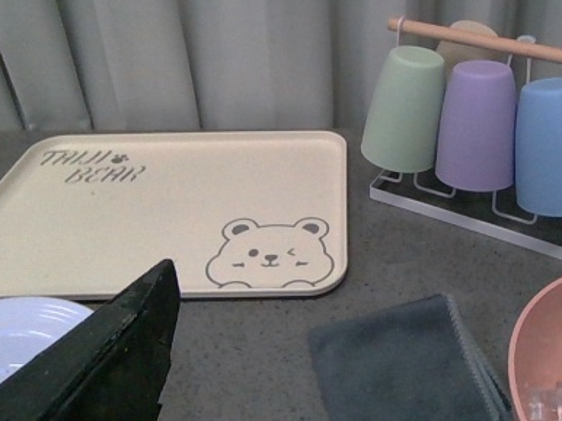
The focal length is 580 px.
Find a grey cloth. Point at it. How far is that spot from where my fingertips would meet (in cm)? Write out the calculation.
Where the fingertips would meet: pixel (404, 274), depth ≈ 10.0 cm
Grey cloth: pixel (414, 399), depth ≈ 40.8 cm
Forward = object depth - fingertip depth = 40.8 - 10.0 = 30.8 cm
Right of the fingertips ≈ 3.1 cm
Down from the fingertips ≈ 15.8 cm
Straight-line distance = √(forward² + right² + down²) = √(30.8² + 3.1² + 15.8²) = 34.8 cm
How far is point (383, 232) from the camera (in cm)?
58.4
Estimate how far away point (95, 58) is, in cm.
73.9
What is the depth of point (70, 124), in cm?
76.9
